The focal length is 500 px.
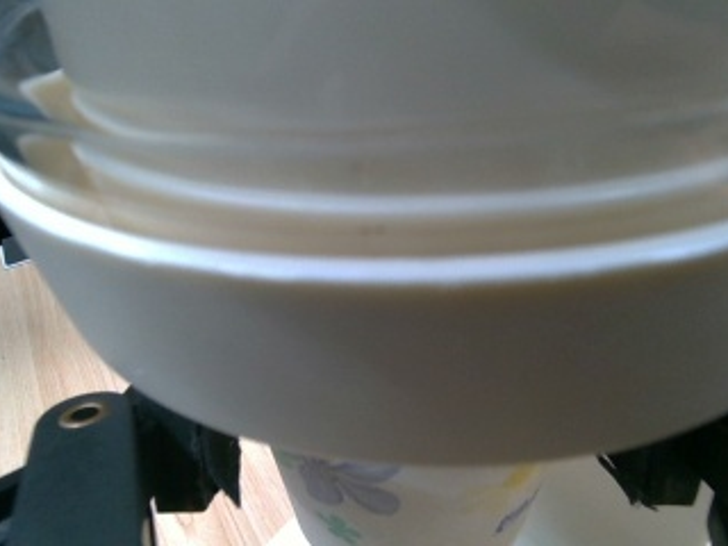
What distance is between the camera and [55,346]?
29.6cm

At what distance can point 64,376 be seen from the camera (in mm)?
276

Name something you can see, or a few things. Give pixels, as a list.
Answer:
- lowest cup (396,501)
- white collar (431,342)

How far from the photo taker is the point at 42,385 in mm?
272

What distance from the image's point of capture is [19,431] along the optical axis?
0.810 ft

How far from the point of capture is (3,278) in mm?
358

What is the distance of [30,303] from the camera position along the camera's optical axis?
33.1cm

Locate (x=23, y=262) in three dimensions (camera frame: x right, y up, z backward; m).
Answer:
(-0.257, 0.008, -0.373)

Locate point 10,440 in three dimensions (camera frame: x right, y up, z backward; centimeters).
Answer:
(-17.5, -8.3, -24.3)

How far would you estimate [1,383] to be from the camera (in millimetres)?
274

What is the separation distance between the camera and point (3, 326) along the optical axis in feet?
1.030
